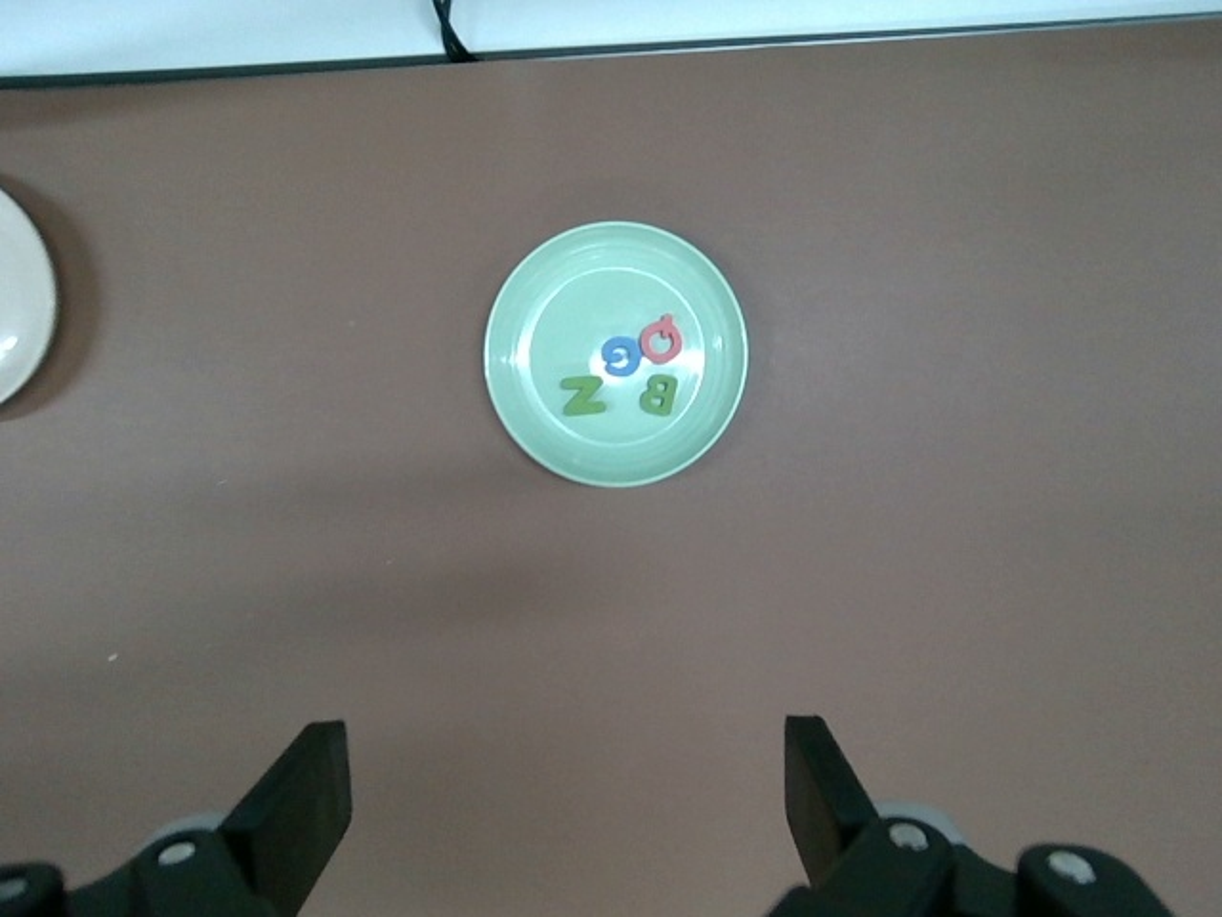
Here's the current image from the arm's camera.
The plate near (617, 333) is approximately 19.6 cm in width.
